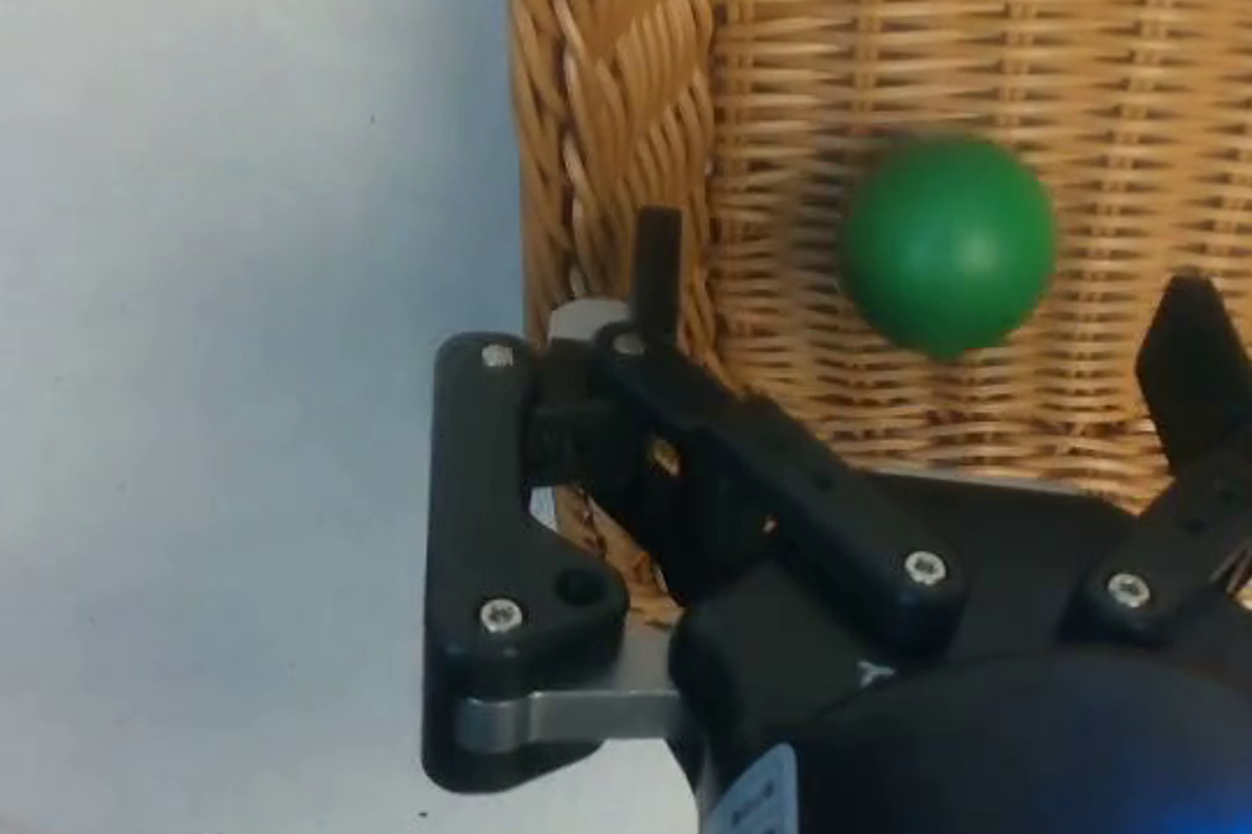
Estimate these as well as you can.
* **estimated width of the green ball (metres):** 0.044
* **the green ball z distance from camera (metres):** 0.274
